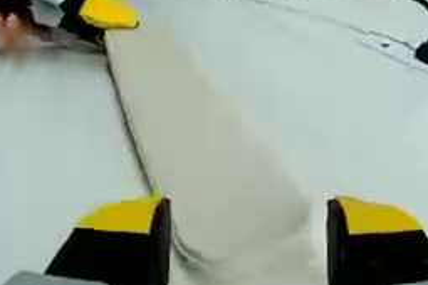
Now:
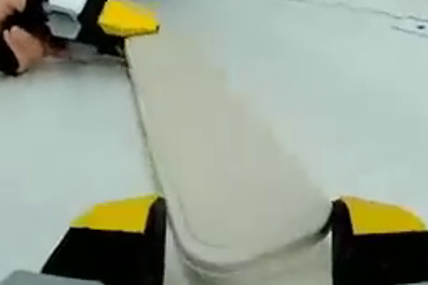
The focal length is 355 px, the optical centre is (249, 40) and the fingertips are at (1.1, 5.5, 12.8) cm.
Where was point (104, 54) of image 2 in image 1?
[83, 40]
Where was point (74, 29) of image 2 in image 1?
[57, 17]
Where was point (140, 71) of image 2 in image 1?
[121, 65]
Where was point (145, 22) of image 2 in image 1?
[125, 17]
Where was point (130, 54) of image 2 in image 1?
[110, 47]
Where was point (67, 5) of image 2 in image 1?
out of view
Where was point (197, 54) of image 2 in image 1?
[174, 52]
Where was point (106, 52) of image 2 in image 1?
[85, 39]
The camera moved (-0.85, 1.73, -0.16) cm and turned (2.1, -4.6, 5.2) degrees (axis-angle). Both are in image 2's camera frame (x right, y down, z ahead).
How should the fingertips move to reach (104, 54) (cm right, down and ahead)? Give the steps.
Same point in image 1: (83, 40)
Lens distortion: too large to triangulate
Estimated depth ≈ 32.7 cm
Right of the camera ≈ -14.1 cm
Down from the camera ≈ 1.3 cm
From the fingertips = (right, down, depth) - fingertips = (-14.1, 1.3, 32.7) - (1.1, 5.5, 12.8) = (-15.2, -4.2, 19.9) cm
Between the fingers? no
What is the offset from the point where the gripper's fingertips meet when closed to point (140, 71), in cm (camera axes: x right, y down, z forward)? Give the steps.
Same point in image 1: (121, 65)
Lens distortion: too large to triangulate
Estimated depth ≈ 21.7 cm
Right of the camera ≈ -6.9 cm
Down from the camera ≈ 1.9 cm
From the fingertips = (right, down, depth) - fingertips = (-6.9, 1.9, 21.7) - (1.1, 5.5, 12.8) = (-8.0, -3.6, 8.9) cm
Between the fingers? no
